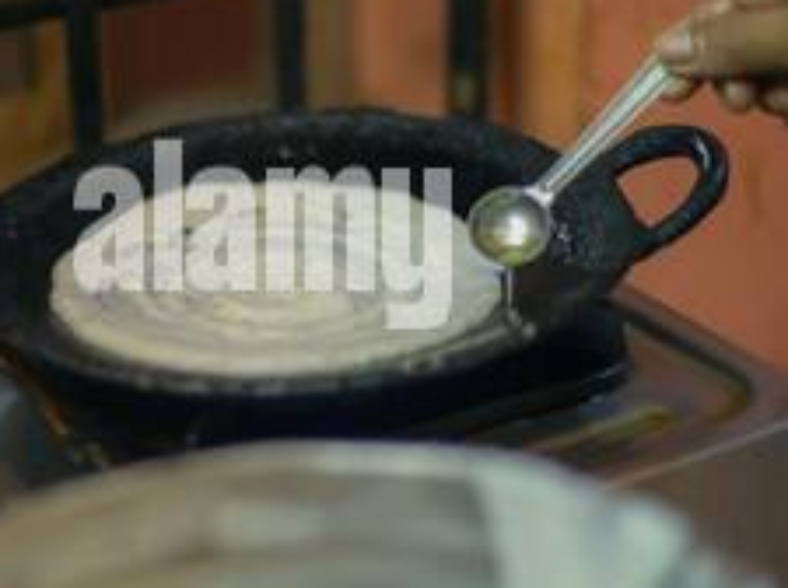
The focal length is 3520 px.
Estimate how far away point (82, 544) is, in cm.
115.3
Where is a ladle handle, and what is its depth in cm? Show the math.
Position in the image: (607, 127)
Endpoints: (541, 197), (663, 68)
Size in the image = sqrt((663 - 541)**2 + (197 - 68)**2) = 178 px
Physical size ~ 7.3 cm
Distance from the camera = focal length * physical size / size in the image = 3520 * 7.3 / 178 = 144.4 cm
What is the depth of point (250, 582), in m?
1.193
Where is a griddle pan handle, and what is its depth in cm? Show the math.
Position in the image: (698, 190)
Endpoints: (667, 246), (677, 127)
Size in the image = sqrt((677 - 667)**2 + (246 - 127)**2) = 119 px
Physical size ~ 4.9 cm
Distance from the camera = focal length * physical size / size in the image = 3520 * 4.9 / 119 = 144.9 cm
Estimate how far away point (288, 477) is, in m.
1.157
